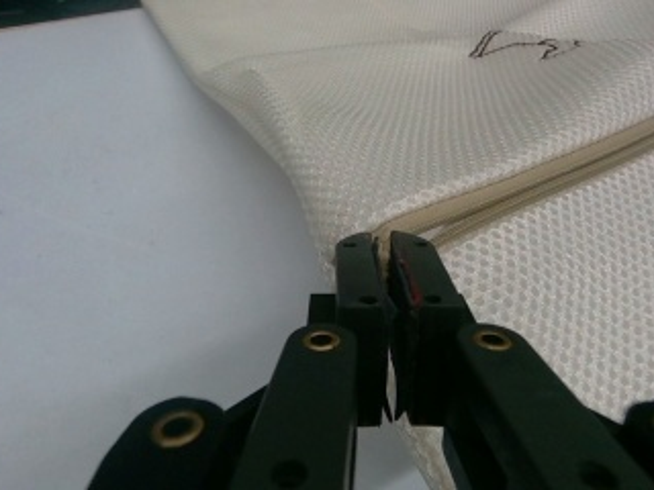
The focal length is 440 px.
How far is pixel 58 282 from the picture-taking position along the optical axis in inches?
8.23

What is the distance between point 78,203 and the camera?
0.779 ft

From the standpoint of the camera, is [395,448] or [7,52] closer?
[395,448]

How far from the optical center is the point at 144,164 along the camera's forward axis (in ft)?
0.845

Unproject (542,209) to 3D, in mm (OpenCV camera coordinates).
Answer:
(84, -14, 171)

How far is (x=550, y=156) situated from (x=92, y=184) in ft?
0.762

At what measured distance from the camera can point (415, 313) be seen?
0.079m

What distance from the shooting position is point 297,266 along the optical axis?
0.740 feet

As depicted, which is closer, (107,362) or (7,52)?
(107,362)

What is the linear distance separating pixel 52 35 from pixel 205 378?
0.952ft

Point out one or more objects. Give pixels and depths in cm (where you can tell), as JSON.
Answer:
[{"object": "mesh bag", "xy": [556, 205]}, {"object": "beige zipper", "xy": [599, 154], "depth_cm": 19.4}]

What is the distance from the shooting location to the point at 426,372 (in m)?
0.079

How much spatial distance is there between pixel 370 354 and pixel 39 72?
326mm

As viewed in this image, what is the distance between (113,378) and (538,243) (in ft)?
0.589

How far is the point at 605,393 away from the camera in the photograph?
0.452 ft

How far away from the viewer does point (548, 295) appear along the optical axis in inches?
6.16

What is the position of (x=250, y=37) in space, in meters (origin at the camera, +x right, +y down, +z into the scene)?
(-0.059, -0.160, 0.341)
